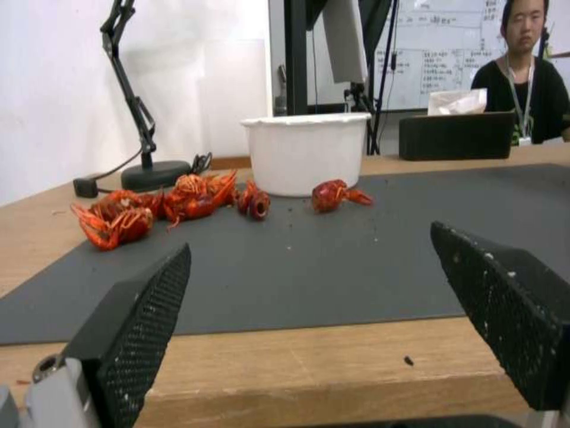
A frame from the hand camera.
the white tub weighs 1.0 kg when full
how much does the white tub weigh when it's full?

1.0 kg

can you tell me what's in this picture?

a gripper's view of a wooden table with a dark grey mat, some red crayfish, a white tub, a black desk lamp and a black tissue box, with a person and a whiteboard in the background.

Between the white bowl at x=306, y=151 and the point at x=470, y=401, how far is it? No need to be exact. Write numbers in words.

Thirteen inches

How far does the camera sit from the point at x=458, y=22? No need to be exact. Write numbers in words.

Ninety-two inches

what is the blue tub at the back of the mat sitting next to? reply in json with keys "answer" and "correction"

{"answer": "some red crayfish", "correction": "the tub is white, not blue"}

Tell me the distance from the viewpoint to the white bowl at x=306, y=151. No need to be exact. Write numbers in words.

Seventeen inches

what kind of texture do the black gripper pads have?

a fine bumpy, grid-like texture

Looking at this photo, is the point at x=260, y=116 or the point at x=470, y=401 farther from where the picture was taken?

The point at x=260, y=116

